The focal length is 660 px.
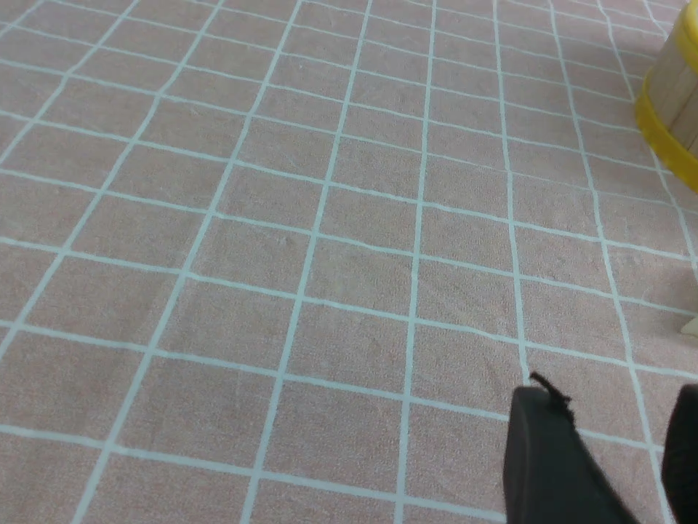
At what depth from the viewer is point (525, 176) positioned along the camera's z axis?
37.9 centimetres

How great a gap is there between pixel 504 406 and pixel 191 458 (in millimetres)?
120

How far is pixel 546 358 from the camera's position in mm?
279

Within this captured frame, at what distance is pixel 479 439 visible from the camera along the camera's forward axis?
24.3cm

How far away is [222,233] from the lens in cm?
29.6

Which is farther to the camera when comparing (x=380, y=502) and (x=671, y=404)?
(x=671, y=404)

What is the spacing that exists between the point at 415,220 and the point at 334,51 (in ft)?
0.560

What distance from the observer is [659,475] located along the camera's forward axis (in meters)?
0.114

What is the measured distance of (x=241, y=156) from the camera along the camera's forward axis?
0.339 m

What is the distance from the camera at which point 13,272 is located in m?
0.257

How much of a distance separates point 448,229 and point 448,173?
0.162ft

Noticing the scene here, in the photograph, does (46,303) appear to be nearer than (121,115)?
Yes

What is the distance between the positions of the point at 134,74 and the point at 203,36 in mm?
68

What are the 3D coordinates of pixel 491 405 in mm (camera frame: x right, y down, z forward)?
(56, 56, 255)

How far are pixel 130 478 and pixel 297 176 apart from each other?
0.176 metres

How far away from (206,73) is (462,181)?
16.5 centimetres

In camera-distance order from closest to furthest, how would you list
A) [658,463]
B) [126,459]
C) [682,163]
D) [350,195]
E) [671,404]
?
[658,463]
[126,459]
[671,404]
[350,195]
[682,163]

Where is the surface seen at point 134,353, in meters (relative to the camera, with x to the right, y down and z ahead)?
(-0.078, 0.033, 0.241)

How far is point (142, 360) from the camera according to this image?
24.0cm

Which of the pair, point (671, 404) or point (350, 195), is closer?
point (671, 404)

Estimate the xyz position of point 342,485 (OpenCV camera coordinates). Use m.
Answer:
(-0.002, 0.075, 0.219)

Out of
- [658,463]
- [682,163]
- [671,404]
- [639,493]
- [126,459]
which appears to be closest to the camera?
[658,463]

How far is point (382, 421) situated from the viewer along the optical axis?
0.240m
